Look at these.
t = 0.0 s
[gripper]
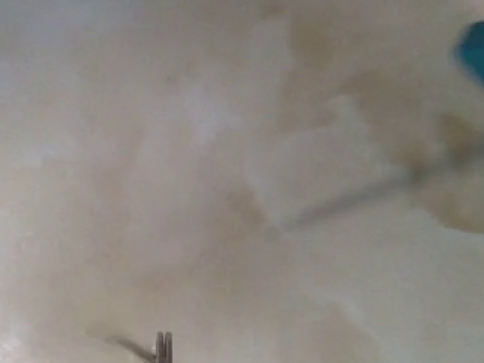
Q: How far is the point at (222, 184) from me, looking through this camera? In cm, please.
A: 12.9 cm
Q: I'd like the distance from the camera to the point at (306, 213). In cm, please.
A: 13.2 cm
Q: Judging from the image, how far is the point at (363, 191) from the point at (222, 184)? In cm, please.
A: 3.0 cm
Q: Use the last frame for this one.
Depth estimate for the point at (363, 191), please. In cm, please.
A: 13.3 cm
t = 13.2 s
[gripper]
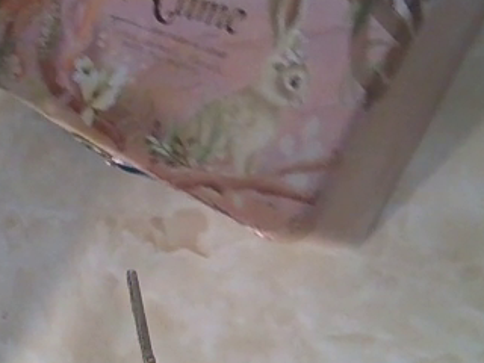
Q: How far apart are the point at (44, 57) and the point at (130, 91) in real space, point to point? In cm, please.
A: 6.5 cm
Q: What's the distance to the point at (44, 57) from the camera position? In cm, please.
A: 30.1 cm
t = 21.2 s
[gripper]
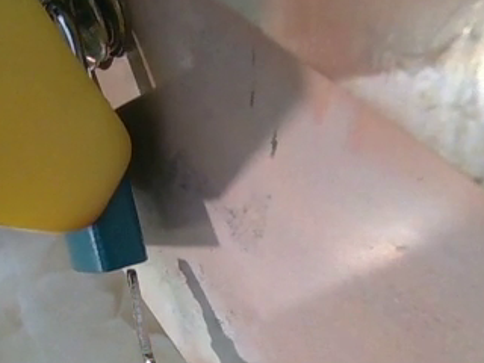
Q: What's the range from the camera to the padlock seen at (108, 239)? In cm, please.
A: 8.4 cm
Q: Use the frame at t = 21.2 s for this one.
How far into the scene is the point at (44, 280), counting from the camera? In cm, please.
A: 20.1 cm
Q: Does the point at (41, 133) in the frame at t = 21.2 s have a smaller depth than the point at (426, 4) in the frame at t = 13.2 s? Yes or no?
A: Yes
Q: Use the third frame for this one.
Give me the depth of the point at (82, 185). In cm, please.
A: 7.6 cm
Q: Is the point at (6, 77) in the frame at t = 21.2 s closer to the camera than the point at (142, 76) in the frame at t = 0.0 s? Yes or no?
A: Yes
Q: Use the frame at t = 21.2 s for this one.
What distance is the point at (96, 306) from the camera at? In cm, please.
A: 19.3 cm
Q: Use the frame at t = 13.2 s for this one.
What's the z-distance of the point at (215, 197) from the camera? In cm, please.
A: 23.7 cm
